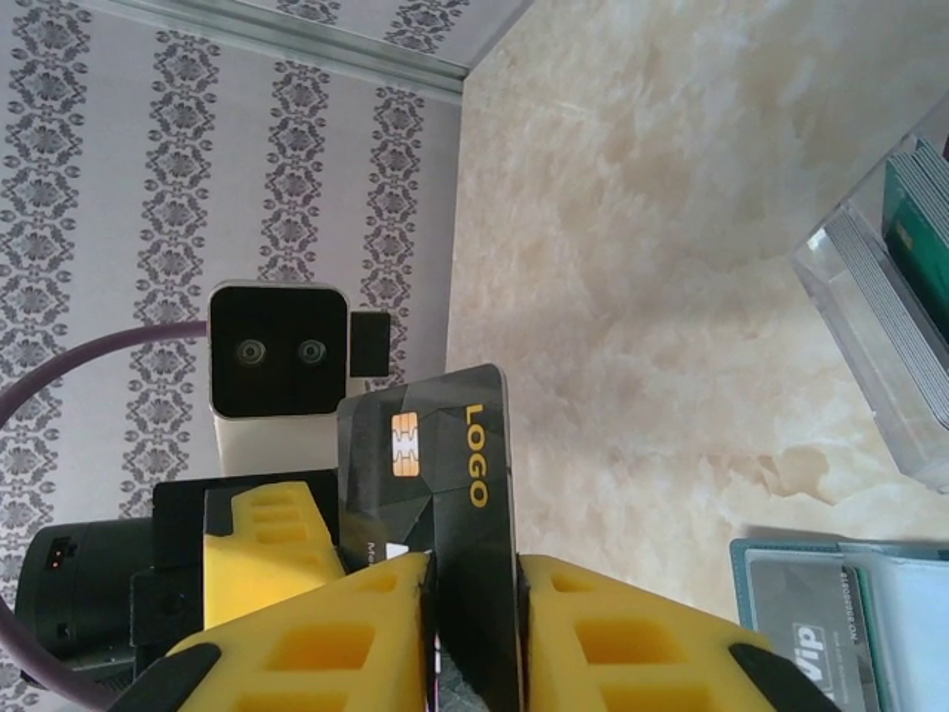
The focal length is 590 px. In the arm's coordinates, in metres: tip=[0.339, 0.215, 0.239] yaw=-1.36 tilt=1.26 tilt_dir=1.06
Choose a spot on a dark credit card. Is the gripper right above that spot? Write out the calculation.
Dark credit card: pixel (445, 460)
Spot straight below the gripper: (478, 582)
Error right in the image ≈ 0.001 m
Error up in the image ≈ 0.019 m
Image right, in the arm's axes = (cos(yaw), sin(yaw)) = (cos(-1.36), sin(-1.36)) = (0.209, -0.978)
Image up, in the arm's axes = (-sin(yaw), cos(yaw)) = (0.978, 0.209)
Move = error right × image right + error up × image up = 0.001 × (0.209, -0.978) + 0.019 × (0.978, 0.209) = (0.019, 0.003) m
Target = tip + move = (0.339, 0.215) + (0.019, 0.003) = (0.358, 0.218) m
Distance to move = √(0.019² + 0.003²) = 0.019 m
Lined up (within 0.02 m)? 0.019 < 0.02, so yes
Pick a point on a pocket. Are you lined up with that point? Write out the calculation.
Pocket: pixel (808, 638)
Spot straight below the gripper: (478, 582)
Error right in the image ≈ -0.115 m (measured in the arm's xy plane; from this camera angle, the point appears right of the landing spot)
Error up in the image ≈ -0.052 m
Image right, in the arm's axes = (cos(yaw), sin(yaw)) = (cos(-1.36), sin(-1.36)) = (0.209, -0.978)
Image up, in the arm's axes = (-sin(yaw), cos(yaw)) = (0.978, 0.209)
Move = error right × image right + error up × image up = -0.115 × (0.209, -0.978) + (-0.052) × (0.978, 0.209) = (-0.075, 0.102) m
Target = tip + move = (0.339, 0.215) + (-0.075, 0.102) = (0.264, 0.317) m
Distance to move = √((-0.075)² + 0.102²) = 0.127 m
Lined up (within 0.02 m)? 0.127 ≥ 0.02, so no
